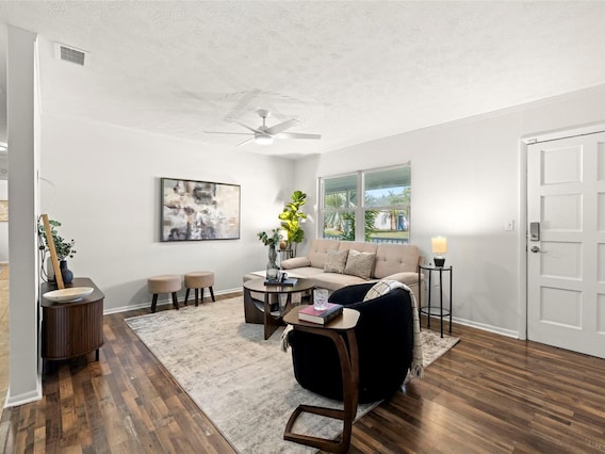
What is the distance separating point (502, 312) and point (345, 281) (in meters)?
1.90

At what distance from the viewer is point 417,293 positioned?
3.99 metres

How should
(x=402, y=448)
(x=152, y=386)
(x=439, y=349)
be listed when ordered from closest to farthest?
(x=402, y=448) → (x=152, y=386) → (x=439, y=349)

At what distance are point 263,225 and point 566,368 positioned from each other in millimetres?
4896

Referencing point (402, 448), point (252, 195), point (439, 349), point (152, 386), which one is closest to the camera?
point (402, 448)

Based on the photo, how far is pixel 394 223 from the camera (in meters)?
4.89

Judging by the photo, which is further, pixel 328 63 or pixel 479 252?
pixel 479 252

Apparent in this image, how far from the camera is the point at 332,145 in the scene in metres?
5.46

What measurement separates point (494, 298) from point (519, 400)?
5.43 ft

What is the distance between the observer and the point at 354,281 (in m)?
4.24

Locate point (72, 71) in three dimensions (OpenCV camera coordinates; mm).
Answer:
(-2102, -1424, 2923)

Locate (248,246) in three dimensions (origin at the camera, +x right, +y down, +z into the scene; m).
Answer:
(-1.02, 0.38, 6.01)

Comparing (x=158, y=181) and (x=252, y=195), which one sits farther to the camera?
(x=252, y=195)

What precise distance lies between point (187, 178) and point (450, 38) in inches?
167

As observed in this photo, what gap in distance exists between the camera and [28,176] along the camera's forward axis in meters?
2.30

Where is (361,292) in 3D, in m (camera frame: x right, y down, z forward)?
(0.51, 0.57, 2.66)

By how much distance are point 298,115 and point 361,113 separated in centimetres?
79

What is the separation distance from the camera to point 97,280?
444cm

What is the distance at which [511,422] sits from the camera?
77.7 inches

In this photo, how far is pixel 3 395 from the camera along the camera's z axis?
7.85 ft

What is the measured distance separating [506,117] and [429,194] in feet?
4.18

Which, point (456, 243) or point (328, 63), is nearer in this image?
point (328, 63)

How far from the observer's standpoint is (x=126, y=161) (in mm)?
4650
